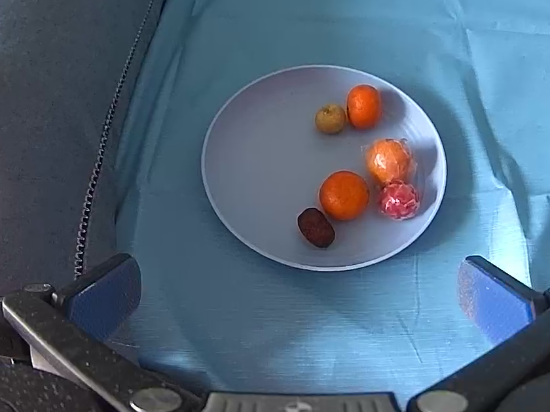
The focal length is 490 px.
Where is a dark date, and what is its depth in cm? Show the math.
Position in the image: (315, 227)
Edge pixels: (303, 211), (329, 246)
Span in the image = sqrt((329 - 303)^2 + (246 - 211)^2) = 44 px
Actual span ≈ 3.2 cm
Distance = focal length * actual span / span in the image = 490 * 3.2 / 44 = 35.6 cm
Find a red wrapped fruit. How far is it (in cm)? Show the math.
Position in the image: (399, 201)
Edge pixels: (380, 189), (417, 211)
Span in the image = sqrt((417 - 380)^2 + (211 - 189)^2) = 43 px
Actual span ≈ 3.3 cm
Distance = focal length * actual span / span in the image = 490 * 3.3 / 43 = 37.6 cm
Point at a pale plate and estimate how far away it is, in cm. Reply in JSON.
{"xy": [251, 229], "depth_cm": 35.6}
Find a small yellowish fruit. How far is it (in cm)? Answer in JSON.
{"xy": [330, 119], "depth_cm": 41.1}
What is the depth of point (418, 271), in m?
0.35
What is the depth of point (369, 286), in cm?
34.5
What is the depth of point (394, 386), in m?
0.30
